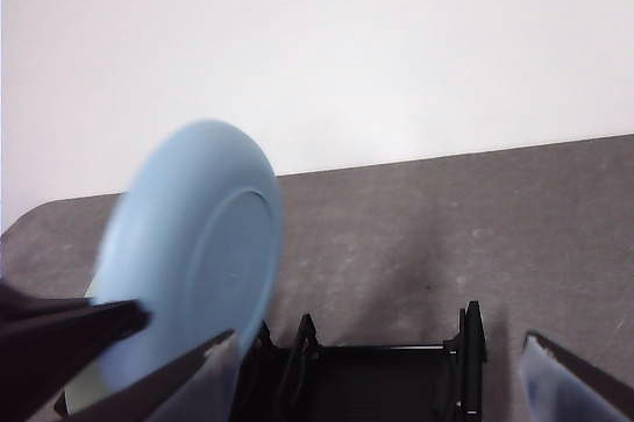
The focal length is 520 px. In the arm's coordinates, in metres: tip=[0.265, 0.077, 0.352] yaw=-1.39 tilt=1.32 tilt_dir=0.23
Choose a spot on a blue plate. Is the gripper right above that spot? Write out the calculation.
Blue plate: pixel (198, 256)
Where the gripper would land: below the image
Offset right in the image ≈ -0.123 m
Offset up in the image ≈ 0.153 m
Image right, in the arm's axes = (cos(yaw), sin(yaw)) = (cos(-1.39), sin(-1.39)) = (0.180, -0.984)
Image up, in the arm's axes = (-sin(yaw), cos(yaw)) = (0.984, 0.180)
Move = offset right × image right + offset up × image up = -0.123 × (0.180, -0.984) + 0.153 × (0.984, 0.180) = (0.128, 0.149) m
Target = tip + move = (0.265, 0.077) + (0.128, 0.149) = (0.393, 0.226) m
Distance to move = √(0.128² + 0.149²) = 0.196 m
Lined up (within 0.02 m)? 0.196 ≥ 0.02, so no
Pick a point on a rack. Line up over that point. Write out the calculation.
Rack: pixel (372, 399)
Where the gripper would land: below the image
Offset right in the image ≈ -0.066 m
Offset up in the image ≈ 0.234 m
Image right, in the arm's axes = (cos(yaw), sin(yaw)) = (cos(-1.39), sin(-1.39)) = (0.180, -0.984)
Image up, in the arm's axes = (-sin(yaw), cos(yaw)) = (0.984, 0.180)
Move = offset right × image right + offset up × image up = -0.066 × (0.180, -0.984) + 0.234 × (0.984, 0.180) = (0.218, 0.107) m
Target = tip + move = (0.265, 0.077) + (0.218, 0.107) = (0.483, 0.184) m
Distance to move = √(0.218² + 0.107²) = 0.243 m
Lined up before the move (within 0.02 m)? 0.243 ≥ 0.02, so no
